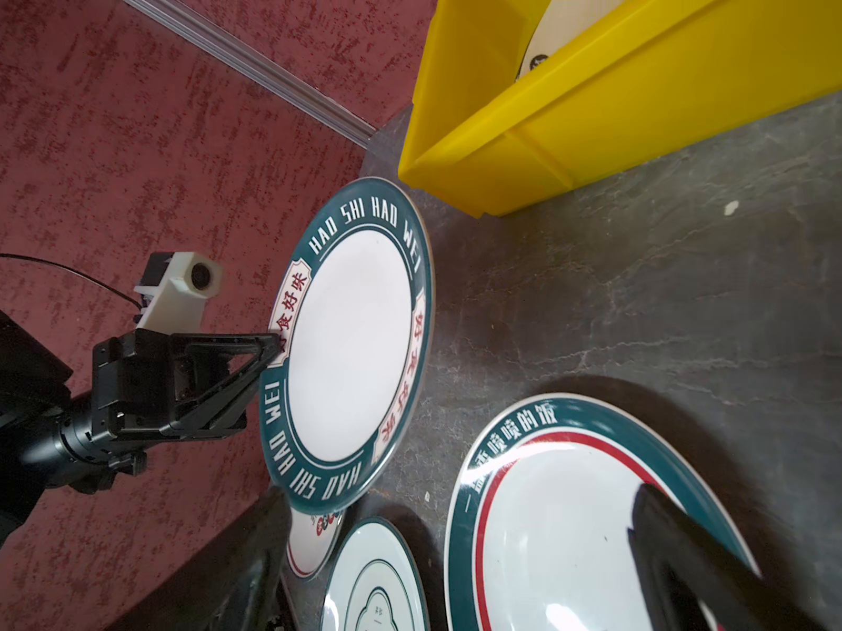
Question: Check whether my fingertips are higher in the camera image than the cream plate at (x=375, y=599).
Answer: Yes

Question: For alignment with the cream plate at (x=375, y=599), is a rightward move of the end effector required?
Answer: No

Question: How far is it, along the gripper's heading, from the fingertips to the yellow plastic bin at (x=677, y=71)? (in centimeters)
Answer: Approximately 12.2 cm

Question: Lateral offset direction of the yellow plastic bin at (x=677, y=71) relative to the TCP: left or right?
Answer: Right

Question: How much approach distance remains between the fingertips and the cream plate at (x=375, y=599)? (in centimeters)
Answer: Approximately 11.0 cm

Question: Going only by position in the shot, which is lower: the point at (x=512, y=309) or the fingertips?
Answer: The fingertips

